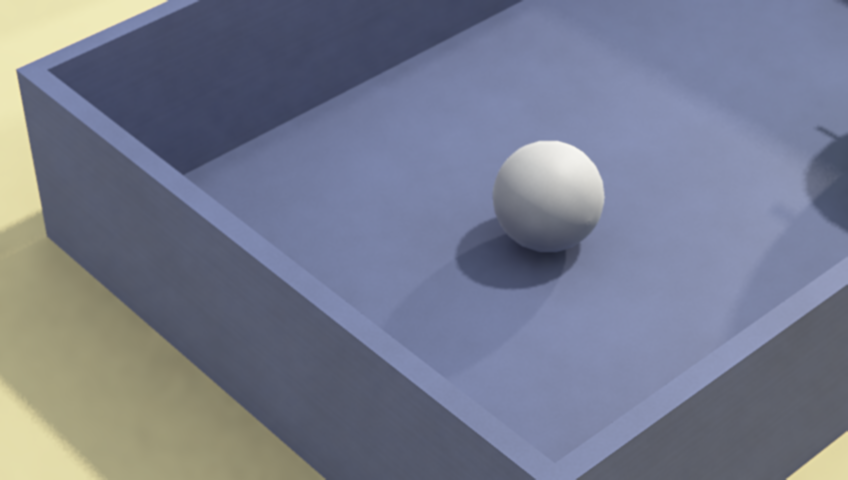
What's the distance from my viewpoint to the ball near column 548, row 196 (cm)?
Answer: 61.9 cm
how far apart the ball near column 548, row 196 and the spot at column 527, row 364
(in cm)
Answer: 6.0 cm
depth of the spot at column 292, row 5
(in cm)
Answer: 67.7 cm
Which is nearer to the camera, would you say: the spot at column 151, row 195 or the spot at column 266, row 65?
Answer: The spot at column 151, row 195
